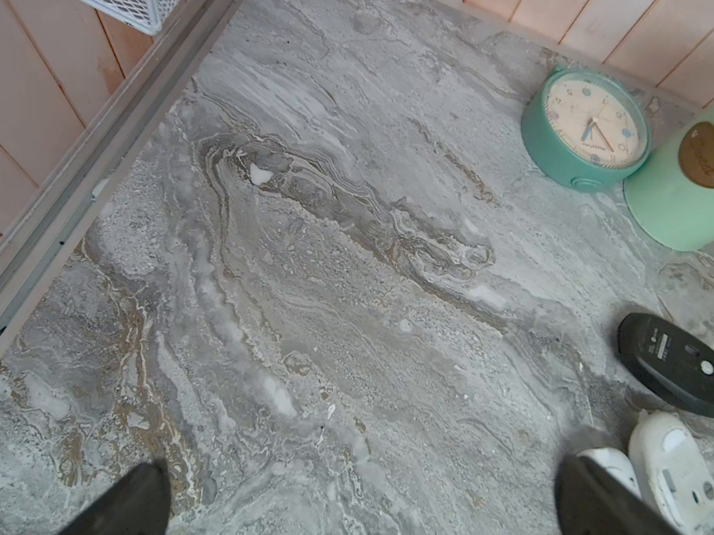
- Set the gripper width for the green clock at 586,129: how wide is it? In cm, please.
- 11.4 centimetres.
